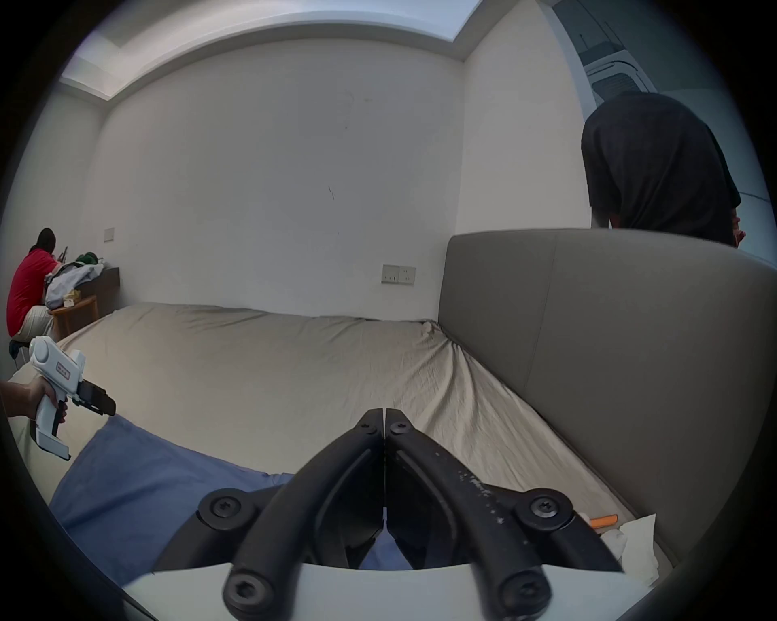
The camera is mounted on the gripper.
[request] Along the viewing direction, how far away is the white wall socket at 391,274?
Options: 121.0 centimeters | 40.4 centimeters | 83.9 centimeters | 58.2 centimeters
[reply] 121.0 centimeters
